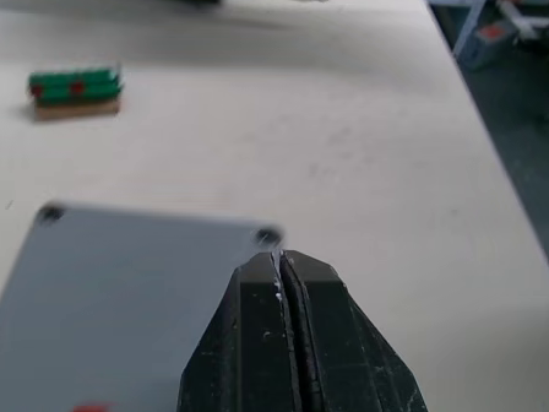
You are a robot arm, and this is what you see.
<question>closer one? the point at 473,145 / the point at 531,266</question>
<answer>point at 531,266</answer>
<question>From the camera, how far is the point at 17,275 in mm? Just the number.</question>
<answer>122</answer>
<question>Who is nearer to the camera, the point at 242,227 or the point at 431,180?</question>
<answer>point at 242,227</answer>
